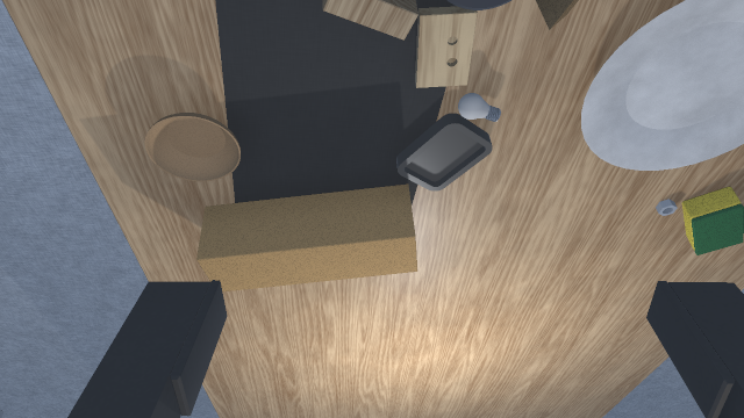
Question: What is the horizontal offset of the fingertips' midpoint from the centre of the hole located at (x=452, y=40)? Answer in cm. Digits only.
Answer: 18.8

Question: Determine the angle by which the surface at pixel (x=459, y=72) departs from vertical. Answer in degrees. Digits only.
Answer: 90

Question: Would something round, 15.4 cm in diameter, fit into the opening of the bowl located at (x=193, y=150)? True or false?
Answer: false

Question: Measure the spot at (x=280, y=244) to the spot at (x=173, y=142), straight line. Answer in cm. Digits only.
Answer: 15.1

